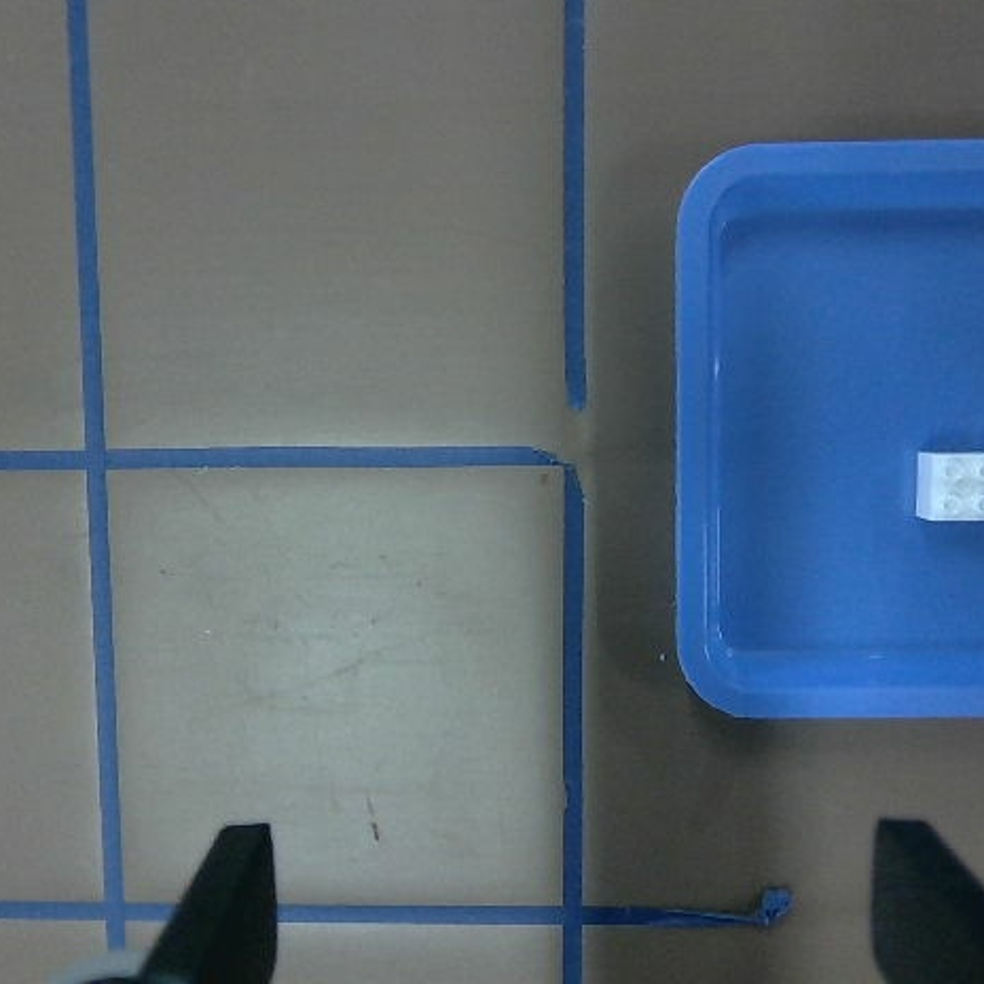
Move the end effector until it points at the blue tray located at (894, 301) — how far in each direction, sideways and vertical? Measure in mm. Answer in JSON. Use signs: + is right and up.
=> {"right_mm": 175, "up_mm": 108}
tcp to the blue tray located at (894, 301) along the approach axis, how far
Measure in mm. Answer in JSON.
=> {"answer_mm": 332}
